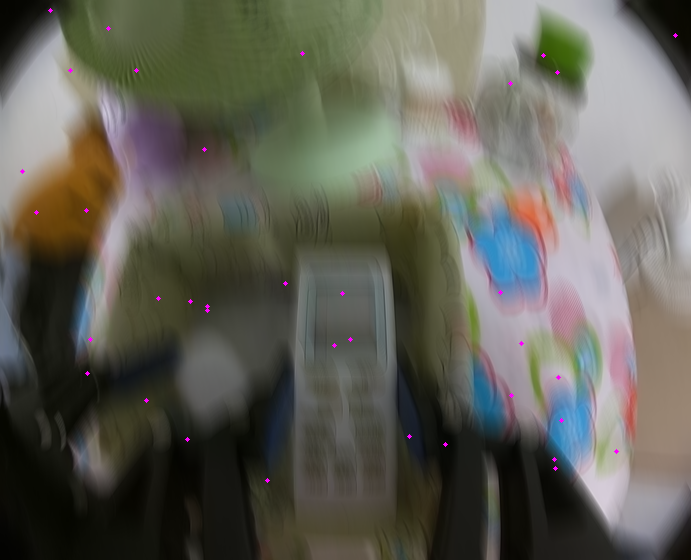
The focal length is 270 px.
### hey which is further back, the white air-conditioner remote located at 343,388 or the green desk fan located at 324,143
green desk fan

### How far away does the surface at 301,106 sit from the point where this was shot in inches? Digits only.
8.1

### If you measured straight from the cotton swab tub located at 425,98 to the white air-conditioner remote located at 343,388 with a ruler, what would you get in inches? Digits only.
11.0

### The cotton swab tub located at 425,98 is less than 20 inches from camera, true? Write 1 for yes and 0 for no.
1

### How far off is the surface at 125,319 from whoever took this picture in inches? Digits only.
4.9

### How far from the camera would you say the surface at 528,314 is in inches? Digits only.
7.2

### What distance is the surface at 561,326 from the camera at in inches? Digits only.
6.9

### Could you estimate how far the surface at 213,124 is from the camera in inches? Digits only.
12.1

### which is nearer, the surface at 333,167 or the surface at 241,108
surface at 241,108

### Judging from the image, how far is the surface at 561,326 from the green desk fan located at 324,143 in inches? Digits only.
11.1

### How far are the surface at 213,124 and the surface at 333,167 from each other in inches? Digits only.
9.7

